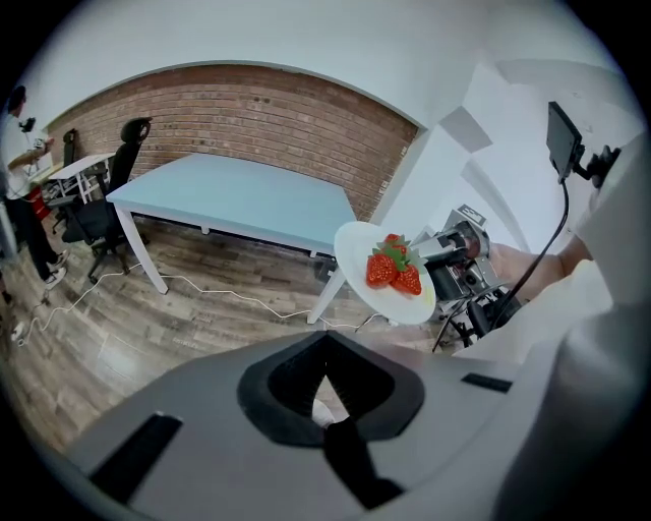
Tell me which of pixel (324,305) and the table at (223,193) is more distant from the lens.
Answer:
pixel (324,305)
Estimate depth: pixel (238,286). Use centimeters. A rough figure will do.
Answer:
106
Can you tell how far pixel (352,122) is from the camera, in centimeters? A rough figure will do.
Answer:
82
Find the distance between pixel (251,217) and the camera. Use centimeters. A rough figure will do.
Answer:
48
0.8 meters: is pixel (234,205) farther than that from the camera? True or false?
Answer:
False.
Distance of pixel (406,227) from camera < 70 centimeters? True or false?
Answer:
False.
